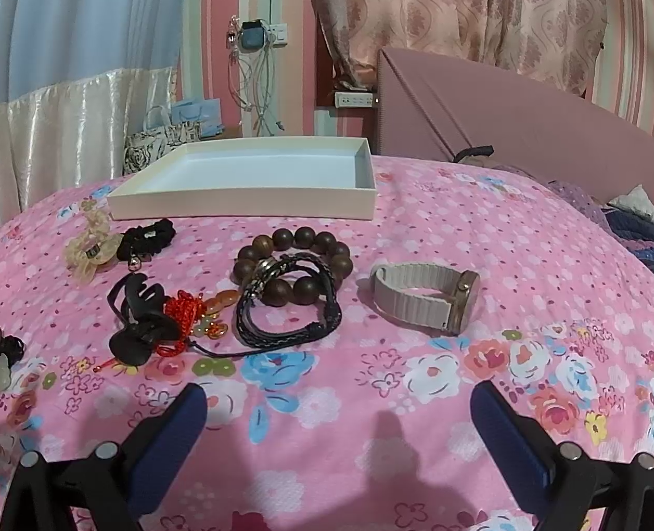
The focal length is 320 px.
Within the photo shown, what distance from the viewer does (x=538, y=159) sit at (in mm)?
1139

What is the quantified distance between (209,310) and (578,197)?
45.00 inches

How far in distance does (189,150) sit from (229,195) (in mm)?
274

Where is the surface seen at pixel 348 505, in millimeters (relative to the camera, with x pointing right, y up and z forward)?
(8, -100, 106)

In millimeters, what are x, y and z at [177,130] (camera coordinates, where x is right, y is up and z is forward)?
(-424, 391, 785)

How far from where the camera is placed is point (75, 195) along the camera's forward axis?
0.436m

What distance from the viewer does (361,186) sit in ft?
1.301

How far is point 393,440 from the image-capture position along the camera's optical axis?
0.134m

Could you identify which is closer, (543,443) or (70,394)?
(543,443)

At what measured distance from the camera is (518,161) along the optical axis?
3.747ft

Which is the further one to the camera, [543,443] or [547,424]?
[547,424]

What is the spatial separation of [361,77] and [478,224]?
104.1 cm

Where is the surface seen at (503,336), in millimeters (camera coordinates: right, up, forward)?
(119, -46, 189)

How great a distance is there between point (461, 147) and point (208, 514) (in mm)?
1298

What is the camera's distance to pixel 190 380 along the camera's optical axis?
16.1 cm

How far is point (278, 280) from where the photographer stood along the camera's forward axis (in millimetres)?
215

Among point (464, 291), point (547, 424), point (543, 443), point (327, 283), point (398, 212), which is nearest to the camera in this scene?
point (543, 443)

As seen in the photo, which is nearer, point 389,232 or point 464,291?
point 464,291

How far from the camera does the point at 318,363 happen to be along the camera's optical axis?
0.175 m

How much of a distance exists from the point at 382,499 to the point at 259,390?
0.085 meters

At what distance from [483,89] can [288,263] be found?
1261 mm

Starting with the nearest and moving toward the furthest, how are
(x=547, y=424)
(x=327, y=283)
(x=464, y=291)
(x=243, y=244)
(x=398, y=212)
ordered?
(x=547, y=424), (x=464, y=291), (x=327, y=283), (x=243, y=244), (x=398, y=212)

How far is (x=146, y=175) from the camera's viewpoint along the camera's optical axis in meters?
0.405
